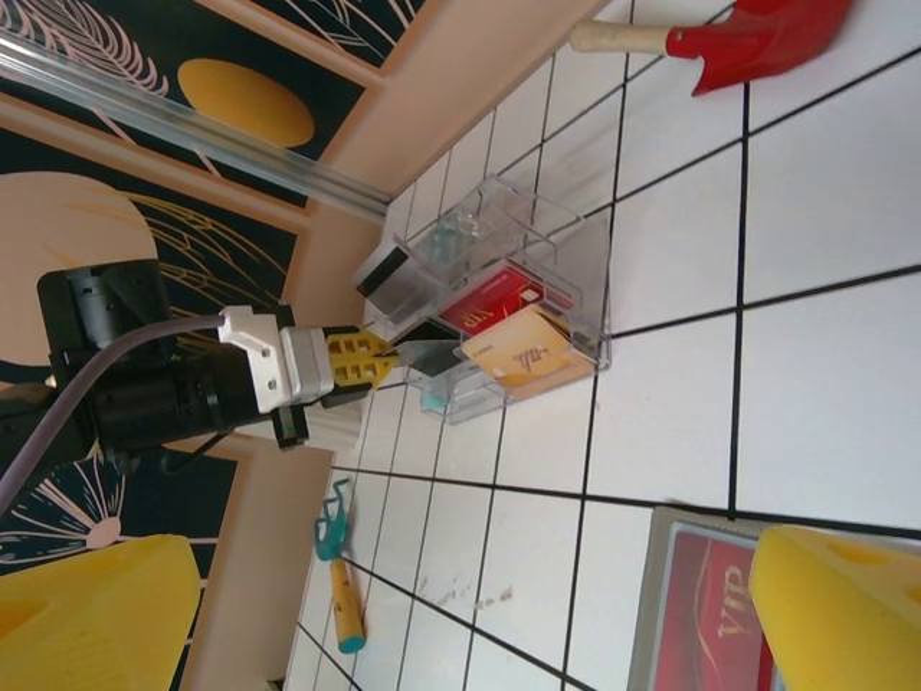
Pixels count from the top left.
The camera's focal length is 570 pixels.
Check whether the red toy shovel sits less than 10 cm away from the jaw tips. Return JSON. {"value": false}
